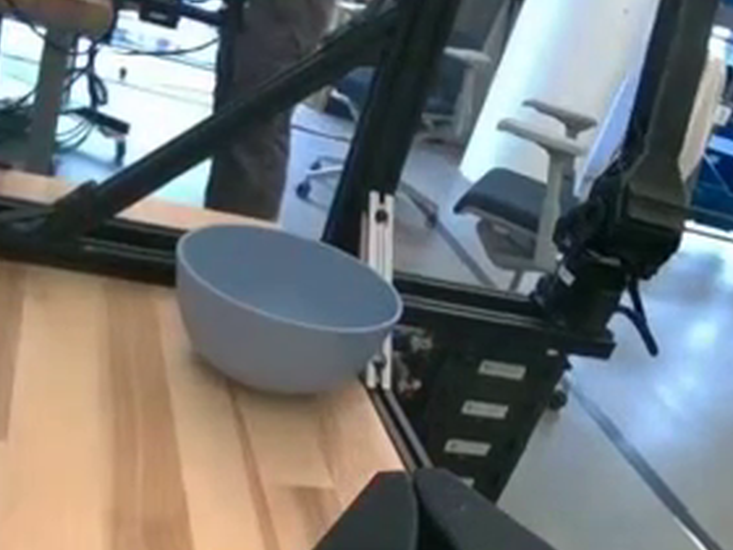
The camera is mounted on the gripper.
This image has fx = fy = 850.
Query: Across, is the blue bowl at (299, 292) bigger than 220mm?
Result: No.
